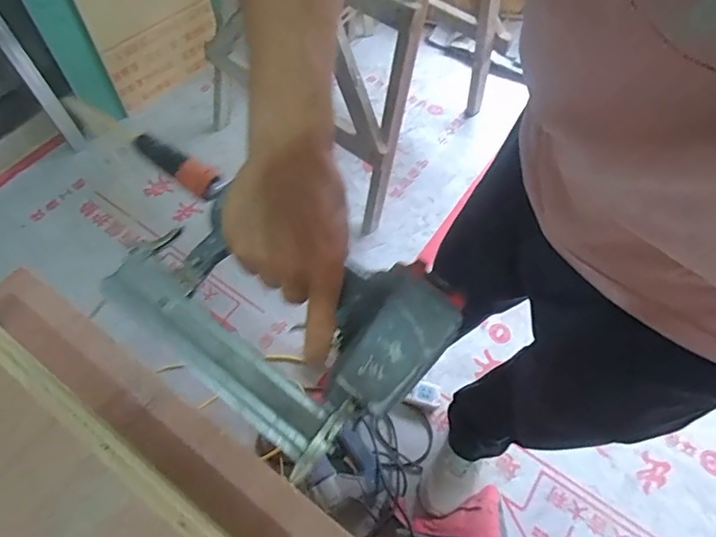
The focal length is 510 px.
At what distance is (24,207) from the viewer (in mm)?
1325

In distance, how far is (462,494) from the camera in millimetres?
1079

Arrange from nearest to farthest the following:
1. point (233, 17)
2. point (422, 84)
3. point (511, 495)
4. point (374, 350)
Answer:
point (374, 350)
point (511, 495)
point (233, 17)
point (422, 84)

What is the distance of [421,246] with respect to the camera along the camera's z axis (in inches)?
55.41

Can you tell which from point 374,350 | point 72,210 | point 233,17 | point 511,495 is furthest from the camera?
point 72,210

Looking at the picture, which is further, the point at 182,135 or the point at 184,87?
the point at 184,87

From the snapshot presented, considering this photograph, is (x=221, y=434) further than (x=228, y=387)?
Yes

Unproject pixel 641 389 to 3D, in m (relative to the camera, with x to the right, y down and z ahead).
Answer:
(0.274, 0.117, 0.518)

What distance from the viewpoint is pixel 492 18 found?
142.2 cm

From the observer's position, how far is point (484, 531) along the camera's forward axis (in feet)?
3.356

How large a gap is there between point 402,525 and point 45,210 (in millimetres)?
1205

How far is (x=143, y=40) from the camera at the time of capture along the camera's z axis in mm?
1444

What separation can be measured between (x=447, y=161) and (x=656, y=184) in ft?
4.386

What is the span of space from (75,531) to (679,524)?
1202 mm

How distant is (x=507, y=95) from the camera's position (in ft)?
5.456

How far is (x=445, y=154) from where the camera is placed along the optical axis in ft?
5.234

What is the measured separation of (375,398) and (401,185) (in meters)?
1.234

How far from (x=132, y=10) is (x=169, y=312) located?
1333mm

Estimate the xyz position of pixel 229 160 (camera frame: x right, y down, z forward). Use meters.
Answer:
(-0.364, -0.307, 1.422)

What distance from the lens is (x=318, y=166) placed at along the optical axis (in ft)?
1.130

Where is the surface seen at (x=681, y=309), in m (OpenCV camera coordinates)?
(0.267, 0.034, 0.443)

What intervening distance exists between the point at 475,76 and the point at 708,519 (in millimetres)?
1255

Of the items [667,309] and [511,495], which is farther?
[511,495]
